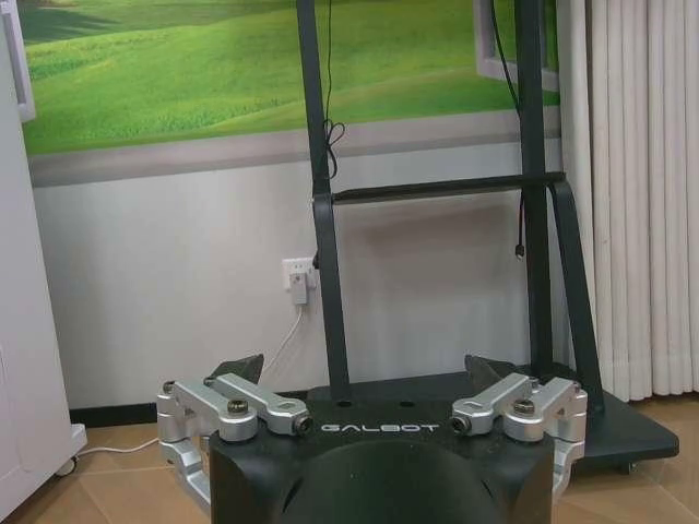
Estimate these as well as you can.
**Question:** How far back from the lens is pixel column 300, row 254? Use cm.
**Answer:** I'd say 117.0cm.

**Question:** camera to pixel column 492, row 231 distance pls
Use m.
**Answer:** Around 1.166m.

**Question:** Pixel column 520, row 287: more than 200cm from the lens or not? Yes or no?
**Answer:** No

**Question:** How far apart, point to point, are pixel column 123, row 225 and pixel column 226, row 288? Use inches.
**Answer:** Best guess: 12.8in.

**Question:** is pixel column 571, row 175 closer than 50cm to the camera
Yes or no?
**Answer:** No

